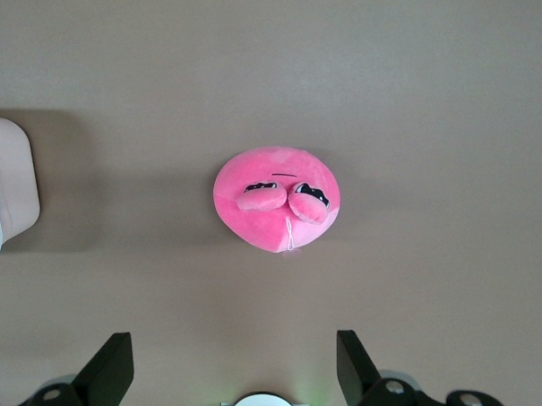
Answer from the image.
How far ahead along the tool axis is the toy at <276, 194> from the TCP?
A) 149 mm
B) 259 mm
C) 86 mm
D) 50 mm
B) 259 mm
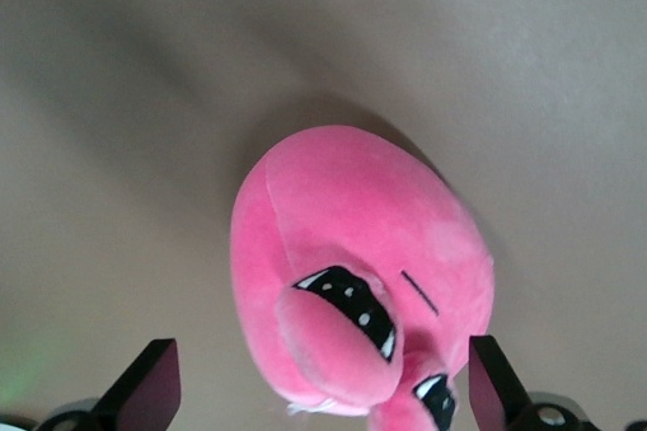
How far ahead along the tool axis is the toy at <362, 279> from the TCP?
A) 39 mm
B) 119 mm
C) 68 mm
C) 68 mm
